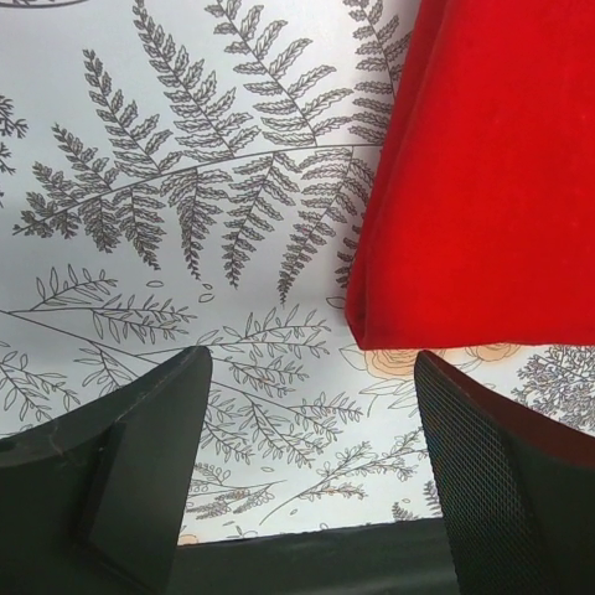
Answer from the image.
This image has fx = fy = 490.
- Is the closest approach of the TCP's axis to the red cloth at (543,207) within 0.05 m?
= No.
- What's the depth of the red cloth in this frame? In metres, please. A rough figure will do.
= 0.16
